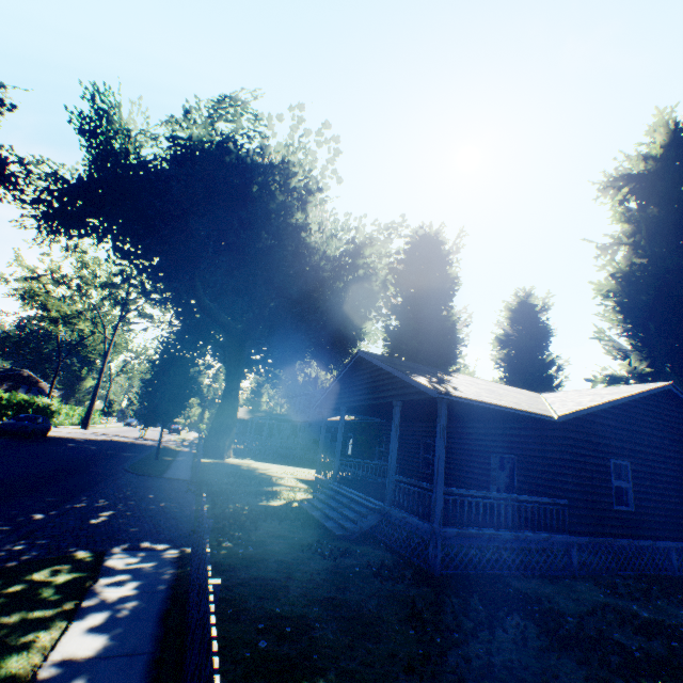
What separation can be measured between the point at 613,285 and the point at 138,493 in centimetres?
2560

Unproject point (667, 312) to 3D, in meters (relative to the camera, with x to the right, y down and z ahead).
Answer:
(17.11, -1.54, 17.92)

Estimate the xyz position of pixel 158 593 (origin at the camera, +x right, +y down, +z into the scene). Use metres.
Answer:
(-2.99, 4.13, 5.59)

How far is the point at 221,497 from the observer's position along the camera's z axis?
13742 mm

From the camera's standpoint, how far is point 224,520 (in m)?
10.8

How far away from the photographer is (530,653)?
557 cm

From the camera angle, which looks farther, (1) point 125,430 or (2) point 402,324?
(1) point 125,430

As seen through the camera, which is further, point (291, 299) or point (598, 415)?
point (291, 299)

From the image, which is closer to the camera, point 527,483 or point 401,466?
point 527,483

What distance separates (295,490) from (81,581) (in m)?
13.7

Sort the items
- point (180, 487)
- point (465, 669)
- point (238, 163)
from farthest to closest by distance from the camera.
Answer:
point (238, 163) → point (180, 487) → point (465, 669)

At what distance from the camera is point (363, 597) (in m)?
6.77

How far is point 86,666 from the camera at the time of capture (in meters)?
3.82

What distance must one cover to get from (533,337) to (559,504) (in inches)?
817

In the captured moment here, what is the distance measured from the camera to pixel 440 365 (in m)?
23.3

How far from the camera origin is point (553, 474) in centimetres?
1135

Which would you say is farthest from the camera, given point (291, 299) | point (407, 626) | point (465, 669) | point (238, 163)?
point (291, 299)

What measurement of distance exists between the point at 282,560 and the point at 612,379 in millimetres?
20354

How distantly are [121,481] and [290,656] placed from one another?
1296 cm

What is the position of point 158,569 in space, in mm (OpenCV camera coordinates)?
(-3475, 4326, 6484)

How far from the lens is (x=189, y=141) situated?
1102 inches

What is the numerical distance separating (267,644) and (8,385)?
63.7 metres

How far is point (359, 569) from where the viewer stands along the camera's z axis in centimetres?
823
